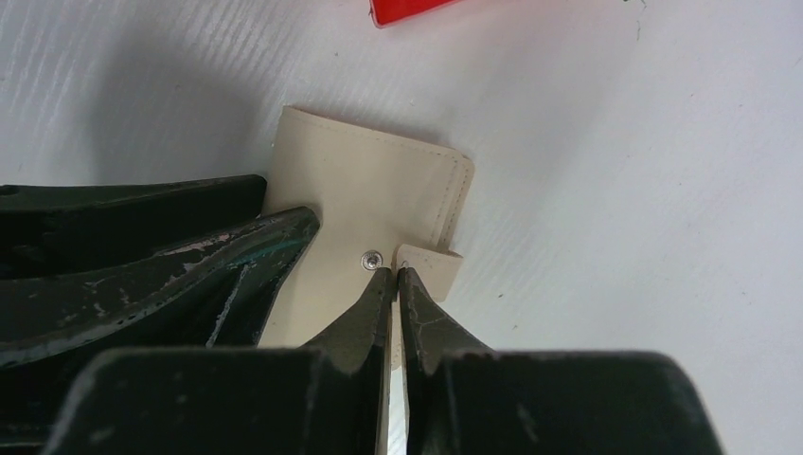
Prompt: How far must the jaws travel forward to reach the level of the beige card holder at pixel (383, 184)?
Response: 3.5 centimetres

